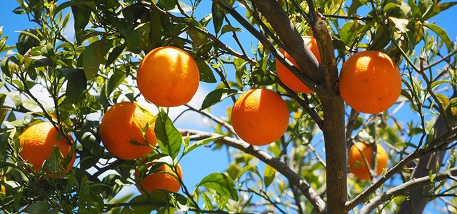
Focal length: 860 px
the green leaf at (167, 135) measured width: 30 mm
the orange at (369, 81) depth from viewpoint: 983 mm
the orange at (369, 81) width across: 73 mm
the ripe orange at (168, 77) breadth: 72 mm
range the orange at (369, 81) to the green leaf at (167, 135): 290 mm
